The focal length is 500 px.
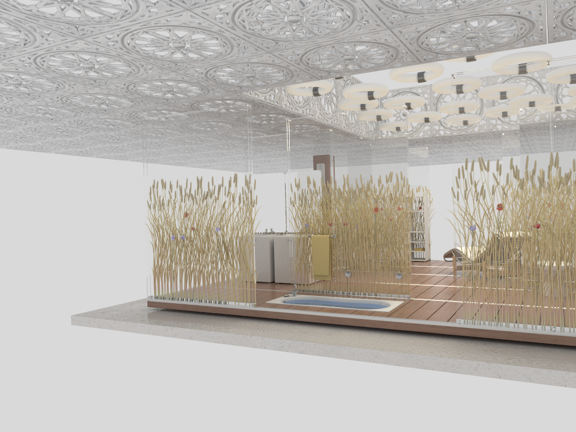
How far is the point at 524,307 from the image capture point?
4.89m

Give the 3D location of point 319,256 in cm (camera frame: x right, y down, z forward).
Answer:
(46, 59, 720)

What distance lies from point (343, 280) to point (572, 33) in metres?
4.07

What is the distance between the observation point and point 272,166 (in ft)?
29.8

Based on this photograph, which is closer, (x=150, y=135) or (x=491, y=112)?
(x=491, y=112)

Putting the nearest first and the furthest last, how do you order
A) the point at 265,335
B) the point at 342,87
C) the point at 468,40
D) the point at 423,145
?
the point at 468,40 < the point at 265,335 < the point at 342,87 < the point at 423,145

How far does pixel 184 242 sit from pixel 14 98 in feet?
9.51

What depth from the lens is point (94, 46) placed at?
462cm

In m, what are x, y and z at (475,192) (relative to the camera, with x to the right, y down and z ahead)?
(1.91, -0.24, 5.09)

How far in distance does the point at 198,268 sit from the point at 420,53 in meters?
3.88

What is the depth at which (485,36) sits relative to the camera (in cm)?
461

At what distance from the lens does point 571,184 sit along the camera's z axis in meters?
4.68

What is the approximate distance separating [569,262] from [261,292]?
422 centimetres

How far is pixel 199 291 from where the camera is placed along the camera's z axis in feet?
22.2

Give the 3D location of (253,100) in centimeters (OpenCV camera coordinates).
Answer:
(-48, -163, 702)

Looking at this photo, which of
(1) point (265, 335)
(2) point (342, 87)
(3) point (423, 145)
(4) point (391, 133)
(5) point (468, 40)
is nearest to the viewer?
(5) point (468, 40)

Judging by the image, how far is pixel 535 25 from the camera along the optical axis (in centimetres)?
435

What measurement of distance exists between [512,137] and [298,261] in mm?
3588

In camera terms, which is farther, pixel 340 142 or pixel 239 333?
pixel 340 142

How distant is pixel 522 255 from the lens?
4893 millimetres

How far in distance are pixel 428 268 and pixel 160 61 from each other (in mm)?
6952

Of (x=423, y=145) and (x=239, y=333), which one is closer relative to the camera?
(x=239, y=333)

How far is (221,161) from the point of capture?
6.56m
